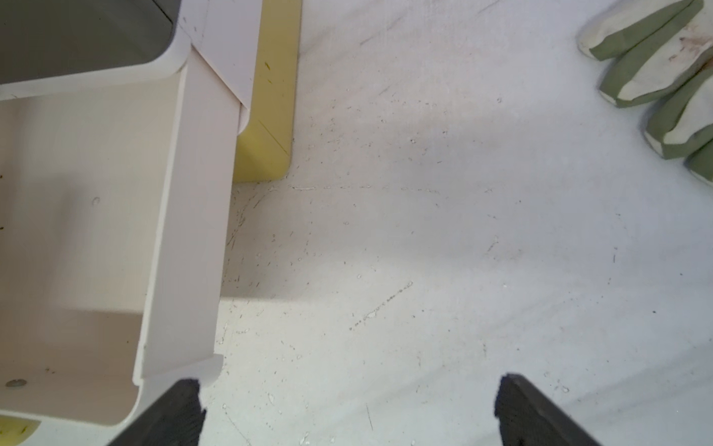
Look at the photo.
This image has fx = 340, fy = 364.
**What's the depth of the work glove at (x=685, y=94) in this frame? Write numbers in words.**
twenty-three centimetres

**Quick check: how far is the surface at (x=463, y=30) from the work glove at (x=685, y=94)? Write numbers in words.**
sixteen centimetres

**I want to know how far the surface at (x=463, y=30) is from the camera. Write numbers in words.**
twenty-nine centimetres

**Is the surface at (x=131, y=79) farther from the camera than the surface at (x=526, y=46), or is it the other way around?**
the surface at (x=526, y=46)

